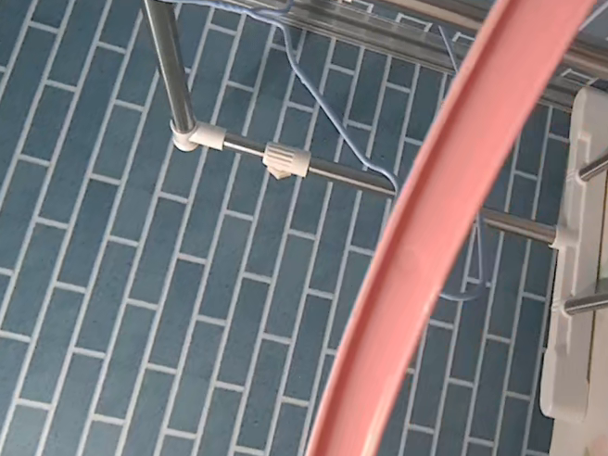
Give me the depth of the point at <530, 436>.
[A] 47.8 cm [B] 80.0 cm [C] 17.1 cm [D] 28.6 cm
B
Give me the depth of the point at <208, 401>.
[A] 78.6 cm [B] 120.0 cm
A
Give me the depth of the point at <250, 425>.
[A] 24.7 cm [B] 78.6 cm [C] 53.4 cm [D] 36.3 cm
B
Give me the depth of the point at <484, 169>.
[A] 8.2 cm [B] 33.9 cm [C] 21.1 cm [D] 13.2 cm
A
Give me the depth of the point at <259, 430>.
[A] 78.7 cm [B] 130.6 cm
A
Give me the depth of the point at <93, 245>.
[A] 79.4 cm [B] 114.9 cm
A
